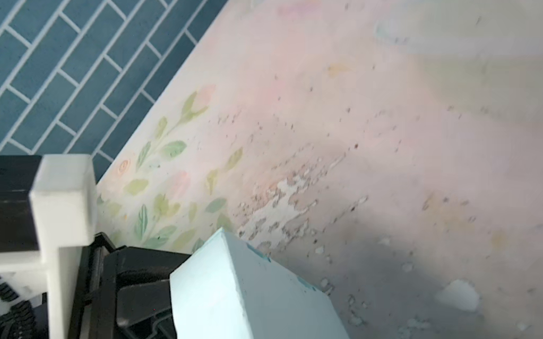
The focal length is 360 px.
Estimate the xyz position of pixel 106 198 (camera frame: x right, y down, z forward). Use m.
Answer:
(-0.250, 0.043, 0.507)

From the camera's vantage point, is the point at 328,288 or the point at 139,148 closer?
the point at 328,288

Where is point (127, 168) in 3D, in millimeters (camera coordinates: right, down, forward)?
(-219, 0, 517)

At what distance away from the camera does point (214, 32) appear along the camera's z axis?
57.5 cm

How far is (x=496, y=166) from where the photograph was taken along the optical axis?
0.865ft

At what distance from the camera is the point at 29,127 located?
0.513 m

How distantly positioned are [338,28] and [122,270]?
34.0cm

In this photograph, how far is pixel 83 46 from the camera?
534 millimetres

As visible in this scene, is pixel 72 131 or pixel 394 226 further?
pixel 72 131

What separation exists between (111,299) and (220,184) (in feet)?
0.745

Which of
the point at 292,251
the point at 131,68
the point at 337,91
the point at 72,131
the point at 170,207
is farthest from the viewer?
the point at 131,68

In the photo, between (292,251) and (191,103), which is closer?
(292,251)

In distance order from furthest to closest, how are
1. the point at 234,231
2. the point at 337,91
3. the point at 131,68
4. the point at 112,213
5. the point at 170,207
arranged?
the point at 131,68 → the point at 112,213 → the point at 170,207 → the point at 337,91 → the point at 234,231

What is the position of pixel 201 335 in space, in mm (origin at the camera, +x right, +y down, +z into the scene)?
(-30, 67, 146)

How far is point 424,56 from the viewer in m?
0.341

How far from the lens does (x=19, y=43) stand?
1.561ft

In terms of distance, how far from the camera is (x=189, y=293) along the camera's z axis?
16.5 centimetres

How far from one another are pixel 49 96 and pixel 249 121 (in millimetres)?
340

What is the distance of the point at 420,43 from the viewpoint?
35.1 cm

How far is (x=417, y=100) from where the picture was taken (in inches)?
12.64

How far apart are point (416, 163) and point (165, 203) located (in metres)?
0.274

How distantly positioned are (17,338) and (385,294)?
0.224m

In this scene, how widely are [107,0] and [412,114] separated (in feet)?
1.551
